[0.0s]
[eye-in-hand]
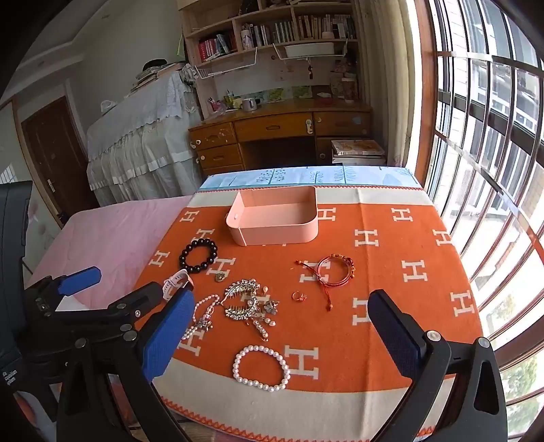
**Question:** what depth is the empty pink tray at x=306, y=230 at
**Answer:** around 36.9 cm

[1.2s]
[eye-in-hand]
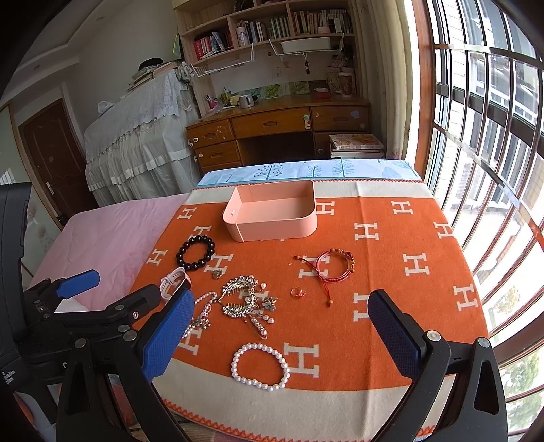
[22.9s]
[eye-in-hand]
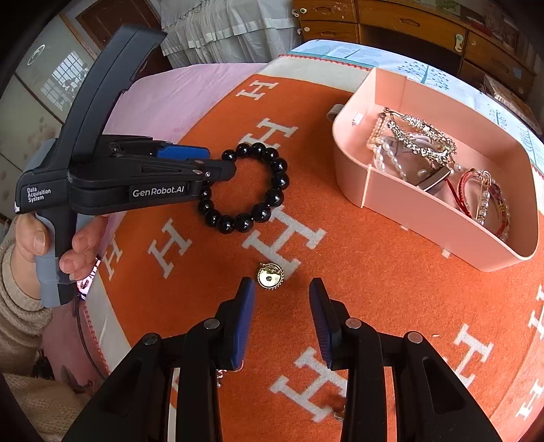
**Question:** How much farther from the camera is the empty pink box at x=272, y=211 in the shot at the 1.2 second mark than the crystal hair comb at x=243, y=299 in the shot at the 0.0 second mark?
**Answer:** 12.9 cm

